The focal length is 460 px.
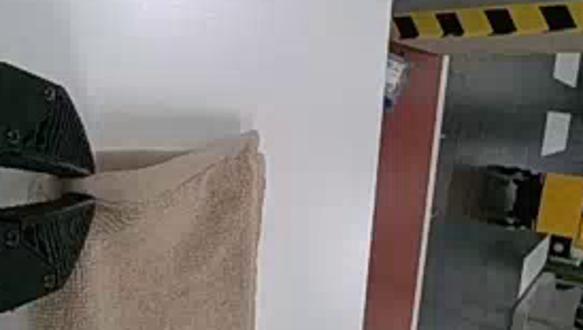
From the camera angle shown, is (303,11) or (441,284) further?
(441,284)

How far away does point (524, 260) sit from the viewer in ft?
20.554

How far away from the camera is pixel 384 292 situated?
8.773 feet

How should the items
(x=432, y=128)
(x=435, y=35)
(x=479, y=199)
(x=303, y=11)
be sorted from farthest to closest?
(x=479, y=199), (x=432, y=128), (x=435, y=35), (x=303, y=11)

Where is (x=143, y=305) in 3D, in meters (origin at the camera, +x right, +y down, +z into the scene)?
(-0.085, 0.081, 0.254)

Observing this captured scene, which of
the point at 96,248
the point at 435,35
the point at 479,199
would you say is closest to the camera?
the point at 96,248

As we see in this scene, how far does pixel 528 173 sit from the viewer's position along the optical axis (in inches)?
174.89

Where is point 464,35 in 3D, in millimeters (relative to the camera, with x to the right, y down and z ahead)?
(702, -529, 1978)

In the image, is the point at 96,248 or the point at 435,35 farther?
the point at 435,35

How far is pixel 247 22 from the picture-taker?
301 mm

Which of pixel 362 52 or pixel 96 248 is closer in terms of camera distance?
pixel 96 248

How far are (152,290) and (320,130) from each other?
191mm

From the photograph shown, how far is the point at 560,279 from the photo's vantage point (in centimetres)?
792.3

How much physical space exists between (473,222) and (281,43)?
401.7 cm

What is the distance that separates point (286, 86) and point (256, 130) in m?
0.048

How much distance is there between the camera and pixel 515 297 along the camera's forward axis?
20.209 feet

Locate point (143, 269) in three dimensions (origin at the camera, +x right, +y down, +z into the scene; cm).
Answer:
(-8.3, 5.9, 25.0)

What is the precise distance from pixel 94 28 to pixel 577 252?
9.216 metres

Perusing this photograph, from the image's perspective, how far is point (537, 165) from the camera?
597.0cm

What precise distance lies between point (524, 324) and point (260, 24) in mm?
7218

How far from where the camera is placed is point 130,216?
23.8 cm

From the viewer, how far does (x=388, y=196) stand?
8.294 feet

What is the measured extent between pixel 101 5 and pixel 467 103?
3456 millimetres
